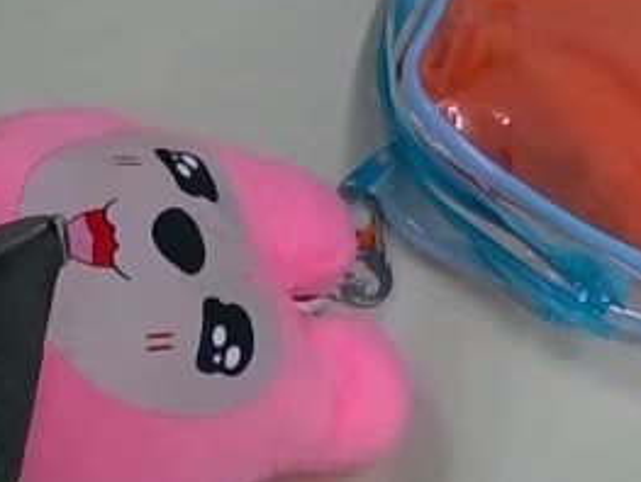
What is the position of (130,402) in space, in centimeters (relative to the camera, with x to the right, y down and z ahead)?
(-2.9, 2.5, 15.3)

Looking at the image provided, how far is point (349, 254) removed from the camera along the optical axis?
21.5cm

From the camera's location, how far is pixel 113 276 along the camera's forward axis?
160 millimetres

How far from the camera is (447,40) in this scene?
0.802 feet

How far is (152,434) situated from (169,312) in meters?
0.020

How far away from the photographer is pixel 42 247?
0.099 m

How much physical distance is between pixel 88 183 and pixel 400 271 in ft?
0.298

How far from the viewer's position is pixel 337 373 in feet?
0.602

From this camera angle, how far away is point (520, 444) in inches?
8.47

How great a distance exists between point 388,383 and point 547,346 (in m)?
0.056

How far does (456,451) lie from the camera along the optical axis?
0.212 meters

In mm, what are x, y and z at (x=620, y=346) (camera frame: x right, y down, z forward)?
(71, 25, 227)

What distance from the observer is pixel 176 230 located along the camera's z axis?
0.172 meters

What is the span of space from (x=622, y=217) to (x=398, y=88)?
6.2cm

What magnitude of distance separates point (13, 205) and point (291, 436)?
6.3 cm

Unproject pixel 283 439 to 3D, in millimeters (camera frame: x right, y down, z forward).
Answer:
(-6, 34, 171)

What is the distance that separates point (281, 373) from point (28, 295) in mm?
82

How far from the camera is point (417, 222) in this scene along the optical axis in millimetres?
235
